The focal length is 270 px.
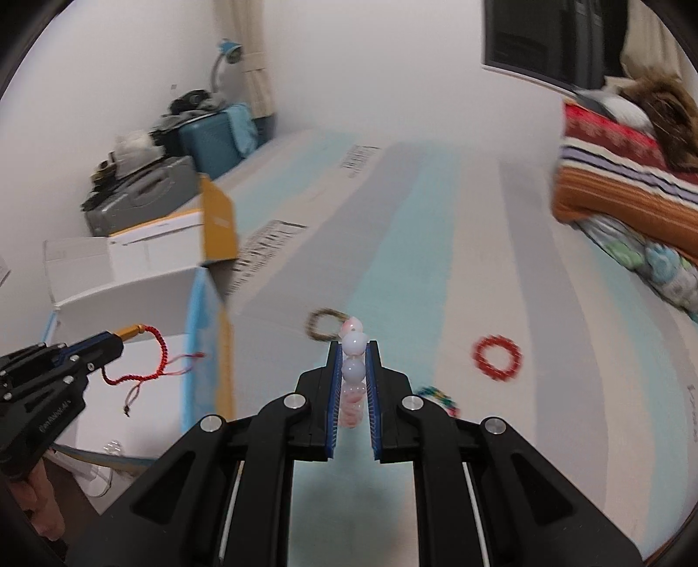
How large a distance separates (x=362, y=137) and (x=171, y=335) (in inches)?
41.27

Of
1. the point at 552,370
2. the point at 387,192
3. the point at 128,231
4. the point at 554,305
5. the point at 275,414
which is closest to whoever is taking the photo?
the point at 275,414

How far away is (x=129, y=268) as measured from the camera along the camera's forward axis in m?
0.452

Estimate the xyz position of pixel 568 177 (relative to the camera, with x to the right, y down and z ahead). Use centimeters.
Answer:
(63.6, -32.0, 56.8)

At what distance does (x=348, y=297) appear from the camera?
42.9cm

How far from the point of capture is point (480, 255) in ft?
1.702

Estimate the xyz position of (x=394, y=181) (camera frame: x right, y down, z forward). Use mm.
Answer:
(119, -320, 788)

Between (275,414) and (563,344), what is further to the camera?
(563,344)

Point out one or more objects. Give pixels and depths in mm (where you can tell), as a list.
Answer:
- grey case (144, 195): 653 mm
- teal suitcase (209, 139): 843 mm
- bed (436, 244): 544 mm
- curtain (256, 57)
- dark window (544, 38)

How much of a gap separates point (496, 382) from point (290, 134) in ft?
4.129

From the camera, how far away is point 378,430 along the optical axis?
66 mm

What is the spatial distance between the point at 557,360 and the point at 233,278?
0.574 meters

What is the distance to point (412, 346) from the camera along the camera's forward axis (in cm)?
35.6

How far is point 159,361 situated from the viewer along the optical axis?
0.321 meters

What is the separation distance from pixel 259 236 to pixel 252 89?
2.888 ft

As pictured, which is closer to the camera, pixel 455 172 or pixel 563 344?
pixel 563 344

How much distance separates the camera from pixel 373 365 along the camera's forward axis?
9.9 cm

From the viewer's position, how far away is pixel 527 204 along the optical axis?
0.704 metres
